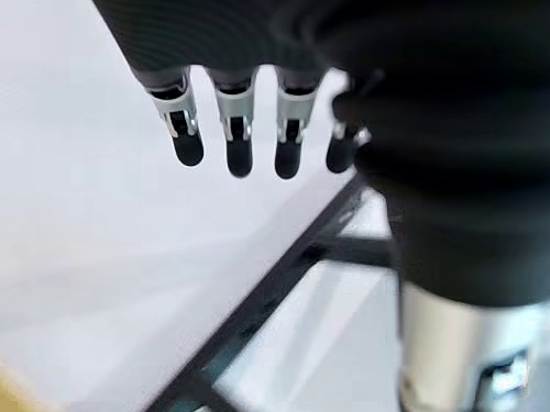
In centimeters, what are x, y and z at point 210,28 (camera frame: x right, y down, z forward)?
(-1.4, -3.8, 7.7)

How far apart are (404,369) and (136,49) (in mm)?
99

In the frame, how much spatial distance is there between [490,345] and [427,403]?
0.024 meters

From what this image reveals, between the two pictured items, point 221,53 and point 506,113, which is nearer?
point 506,113

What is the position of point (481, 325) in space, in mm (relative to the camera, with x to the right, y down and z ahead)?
(38, 22, 61)

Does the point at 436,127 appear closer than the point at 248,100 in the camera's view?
Yes

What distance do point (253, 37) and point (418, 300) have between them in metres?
0.066

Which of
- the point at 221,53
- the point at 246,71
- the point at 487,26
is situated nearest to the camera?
the point at 487,26

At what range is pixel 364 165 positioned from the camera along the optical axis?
0.216ft

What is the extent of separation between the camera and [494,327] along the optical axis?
60 mm

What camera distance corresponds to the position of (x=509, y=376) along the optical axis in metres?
0.068

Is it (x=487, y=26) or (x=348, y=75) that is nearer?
(x=487, y=26)

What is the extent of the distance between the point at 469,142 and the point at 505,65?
10mm

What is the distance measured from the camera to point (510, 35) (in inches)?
1.71

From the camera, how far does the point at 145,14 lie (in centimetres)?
7.5

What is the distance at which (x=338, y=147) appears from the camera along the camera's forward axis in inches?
5.36

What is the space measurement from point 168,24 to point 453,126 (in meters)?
0.062

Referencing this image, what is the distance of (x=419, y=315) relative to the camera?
0.068 meters

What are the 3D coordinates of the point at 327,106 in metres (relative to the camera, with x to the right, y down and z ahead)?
(0.070, -0.131, 0.460)

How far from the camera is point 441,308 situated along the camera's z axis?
62 mm

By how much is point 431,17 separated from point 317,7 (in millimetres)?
19

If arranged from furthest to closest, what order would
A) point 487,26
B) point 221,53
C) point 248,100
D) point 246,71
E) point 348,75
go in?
1. point 248,100
2. point 246,71
3. point 221,53
4. point 348,75
5. point 487,26

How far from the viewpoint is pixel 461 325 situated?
2.45 inches
